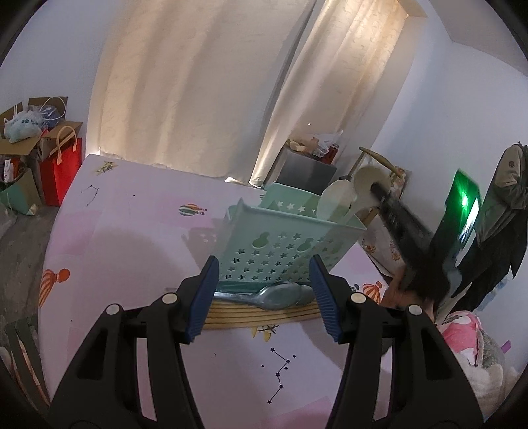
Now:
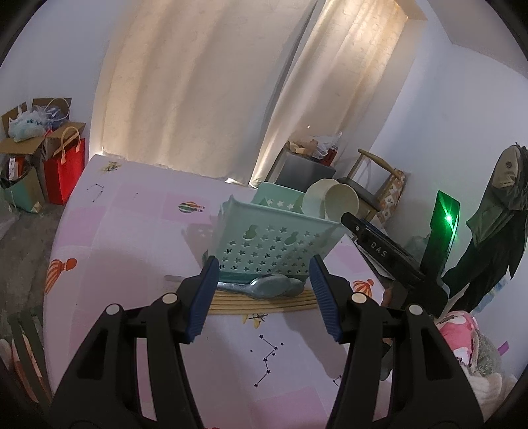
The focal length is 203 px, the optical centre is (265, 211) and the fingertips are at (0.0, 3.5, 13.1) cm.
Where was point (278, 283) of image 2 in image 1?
[289, 292]
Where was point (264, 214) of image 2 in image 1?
[276, 219]
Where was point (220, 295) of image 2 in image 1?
[227, 307]
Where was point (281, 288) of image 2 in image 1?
[292, 296]
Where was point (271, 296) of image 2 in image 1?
[282, 306]
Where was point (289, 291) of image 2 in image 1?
[300, 300]
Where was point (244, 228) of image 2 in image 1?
[254, 235]
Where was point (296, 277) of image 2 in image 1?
[307, 283]
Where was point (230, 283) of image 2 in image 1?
[238, 294]
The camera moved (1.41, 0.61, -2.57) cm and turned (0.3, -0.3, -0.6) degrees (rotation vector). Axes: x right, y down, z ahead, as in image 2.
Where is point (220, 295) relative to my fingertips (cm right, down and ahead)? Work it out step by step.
Match in image 1: (227, 307)
Lens distortion: too large to triangulate
Depth ≈ 26.6 cm
Right of the camera ≈ -6.4 cm
Down from the camera ≈ 12.0 cm
Offset = (right, down, depth) - fingertips = (-6.4, 12.0, 26.6) - (0.0, 3.5, 13.1) = (-6.4, 8.5, 13.5) cm
Would closing now pinch that exact spot? no
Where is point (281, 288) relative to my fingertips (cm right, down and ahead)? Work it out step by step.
Match in image 1: (292, 296)
Lens distortion: too large to triangulate
Depth ≈ 29.1 cm
Right of the camera ≈ 2.4 cm
Down from the camera ≈ 11.7 cm
Offset = (right, down, depth) - fingertips = (2.4, 11.7, 29.1) - (0.0, 3.5, 13.1) = (2.4, 8.2, 16.0) cm
Would closing now pinch that exact spot? no
